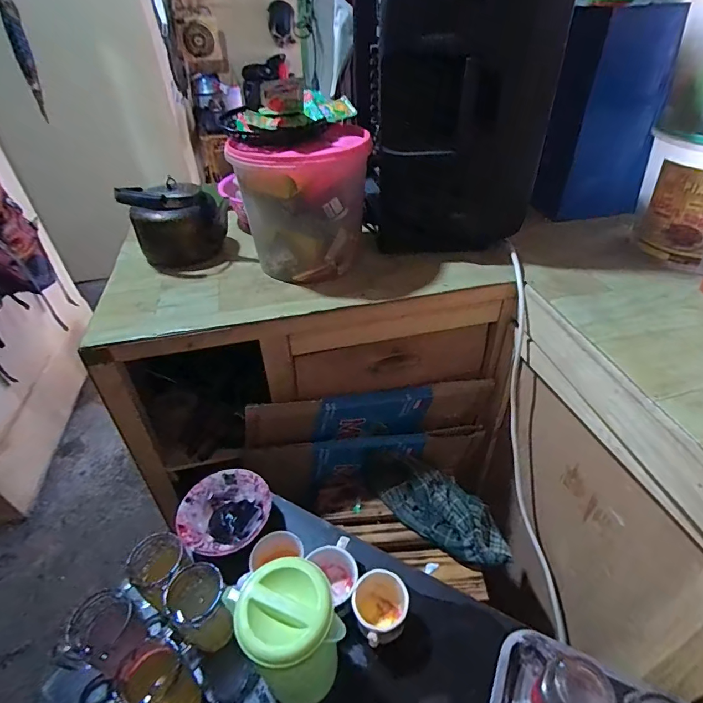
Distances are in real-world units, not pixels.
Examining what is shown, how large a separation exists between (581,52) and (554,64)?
0.551 ft

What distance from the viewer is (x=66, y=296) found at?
198.9 centimetres

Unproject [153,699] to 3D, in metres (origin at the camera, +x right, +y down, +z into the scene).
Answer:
(-0.224, 0.393, 0.507)

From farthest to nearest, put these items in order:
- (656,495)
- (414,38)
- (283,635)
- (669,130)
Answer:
1. (669,130)
2. (414,38)
3. (656,495)
4. (283,635)

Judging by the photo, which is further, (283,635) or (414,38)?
(414,38)

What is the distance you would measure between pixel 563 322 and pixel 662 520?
1.035ft

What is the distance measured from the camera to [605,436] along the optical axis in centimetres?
67.2

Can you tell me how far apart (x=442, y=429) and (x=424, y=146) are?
0.570m

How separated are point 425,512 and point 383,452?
14.7 centimetres

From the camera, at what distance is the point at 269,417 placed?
848 millimetres

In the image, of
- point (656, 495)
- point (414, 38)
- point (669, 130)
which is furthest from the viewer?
point (669, 130)

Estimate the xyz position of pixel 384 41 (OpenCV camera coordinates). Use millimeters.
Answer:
(55, -512, 707)

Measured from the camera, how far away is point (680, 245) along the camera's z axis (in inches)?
32.00

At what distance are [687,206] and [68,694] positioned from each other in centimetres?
123.8

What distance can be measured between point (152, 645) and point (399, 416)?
564mm

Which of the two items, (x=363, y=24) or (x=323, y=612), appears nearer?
(x=323, y=612)

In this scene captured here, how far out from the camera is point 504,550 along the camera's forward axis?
88.2 centimetres

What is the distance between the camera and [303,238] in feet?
2.596

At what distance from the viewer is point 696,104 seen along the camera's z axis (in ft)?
2.358

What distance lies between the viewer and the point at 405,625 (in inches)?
25.77

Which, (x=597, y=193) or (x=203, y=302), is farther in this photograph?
(x=597, y=193)

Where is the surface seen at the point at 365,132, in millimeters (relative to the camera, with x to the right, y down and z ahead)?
(27, -413, 812)

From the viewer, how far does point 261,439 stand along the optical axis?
870mm
